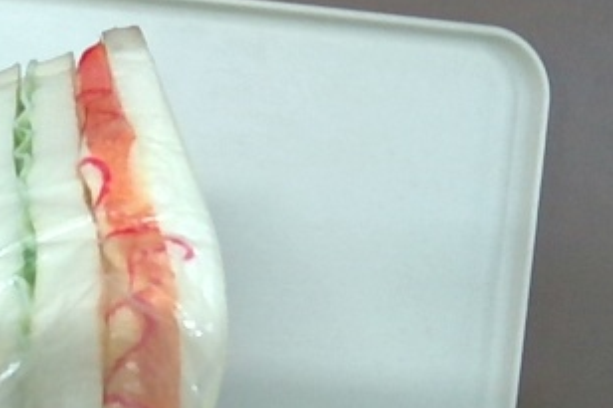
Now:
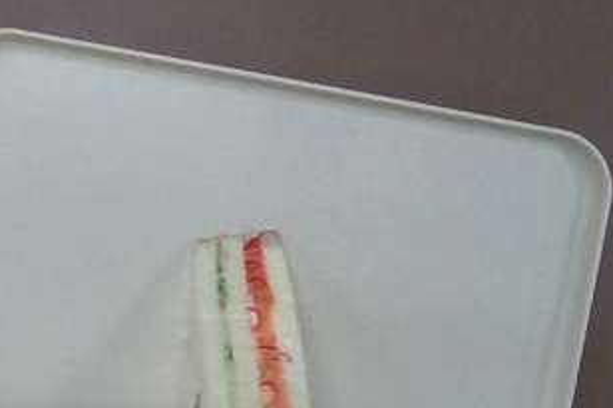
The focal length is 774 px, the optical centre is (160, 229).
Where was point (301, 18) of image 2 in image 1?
out of view
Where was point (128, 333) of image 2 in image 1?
hidden
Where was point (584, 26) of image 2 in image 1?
out of view
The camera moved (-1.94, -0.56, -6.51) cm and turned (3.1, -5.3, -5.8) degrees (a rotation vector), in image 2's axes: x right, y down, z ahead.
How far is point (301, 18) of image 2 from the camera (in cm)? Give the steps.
Match in image 1: out of view, so can't triangulate
Depth by eye ≈ 44.1 cm
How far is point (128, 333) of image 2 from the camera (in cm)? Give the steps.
Match in image 1: hidden, so can't triangulate
Depth by eye ≈ 44.0 cm
